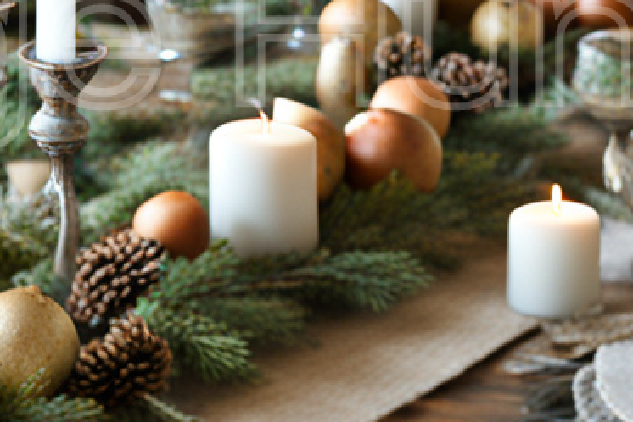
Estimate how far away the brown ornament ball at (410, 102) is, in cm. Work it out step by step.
Opposite edges: (376, 88), (450, 120)
True size ≈ 6.2 cm
Size in the image = sqrt((450 - 376)^2 + (120 - 88)^2) = 81 px
Focal length ≈ 2030 px
Depth = focal length * true size / size in the image = 2030 * 6.2 / 81 = 155.4 cm
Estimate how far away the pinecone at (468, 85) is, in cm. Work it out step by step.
Opposite edges: (429, 76), (507, 76)
True size ≈ 6.3 cm
Size in the image = 507 - 429 = 78 px
Depth = focal length * true size / size in the image = 2030 * 6.3 / 78 = 164.0 cm
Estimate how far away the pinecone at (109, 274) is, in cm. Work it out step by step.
Opposite edges: (69, 314), (161, 243)
True size ≈ 7.3 cm
Size in the image = sqrt((161 - 69)^2 + (314 - 243)^2) = 116 px
Depth = focal length * true size / size in the image = 2030 * 7.3 / 116 = 127.8 cm
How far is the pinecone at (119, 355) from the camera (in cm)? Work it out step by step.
Opposite edges: (75, 361), (172, 360)
True size ≈ 5.8 cm
Size in the image = sqrt((172 - 75)^2 + (361 - 360)^2) = 97 px
Depth = focal length * true size / size in the image = 2030 * 5.8 / 97 = 121.4 cm
